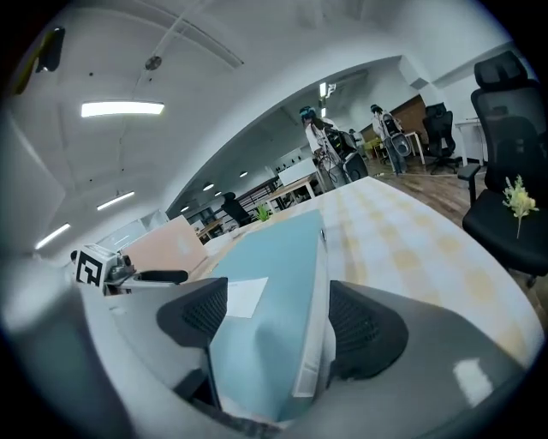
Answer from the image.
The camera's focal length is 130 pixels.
| closer: the spot at pixel (201, 257) or the spot at pixel (170, 204) | the spot at pixel (201, 257) |
| the spot at pixel (273, 305) vs the spot at pixel (360, 183) farther | the spot at pixel (360, 183) |
| distance camera to the spot at pixel (277, 213) | 68.3 centimetres |
| the spot at pixel (187, 181) depth (from camera) | 312.7 centimetres |
| the spot at pixel (201, 257) distance from the spot at pixel (187, 181) | 354.0 centimetres |
| measured depth of the spot at pixel (375, 167) | 317.1 centimetres |
| the spot at pixel (277, 213) to the spot at pixel (360, 183) straight line | 41.7 centimetres |
| distance between the spot at pixel (375, 167) and the spot at pixel (170, 204) | 684.8 centimetres |
